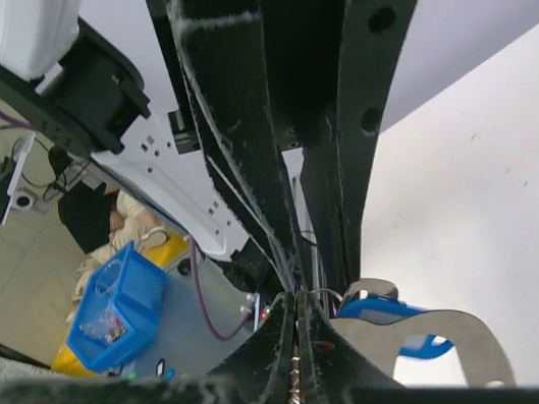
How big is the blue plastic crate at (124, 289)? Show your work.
Actual size: about 24.6 cm
Opposite edges: (77, 357), (159, 267)
Apparent size = sqrt((159 - 77)^2 + (357 - 267)^2) = 122 px
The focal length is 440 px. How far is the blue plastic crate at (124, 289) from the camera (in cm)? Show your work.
Depth = focal length * actual size / apparent size = 440 * 24.6 / 122 = 88.7 cm
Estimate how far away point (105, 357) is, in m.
0.867
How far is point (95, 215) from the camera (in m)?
3.010
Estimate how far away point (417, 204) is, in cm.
59.5
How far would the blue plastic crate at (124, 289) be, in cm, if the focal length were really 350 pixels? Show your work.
Depth = focal length * actual size / apparent size = 350 * 24.6 / 122 = 70.6 cm
